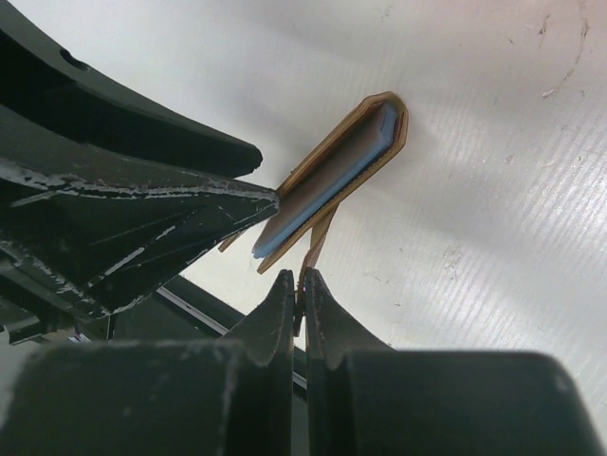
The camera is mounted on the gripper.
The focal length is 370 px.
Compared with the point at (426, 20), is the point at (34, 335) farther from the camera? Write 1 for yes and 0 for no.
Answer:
0
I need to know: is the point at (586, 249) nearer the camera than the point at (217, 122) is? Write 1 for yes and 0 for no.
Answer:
1
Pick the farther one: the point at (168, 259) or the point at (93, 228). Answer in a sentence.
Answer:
Of the two, the point at (168, 259) and the point at (93, 228), the farther is the point at (168, 259).
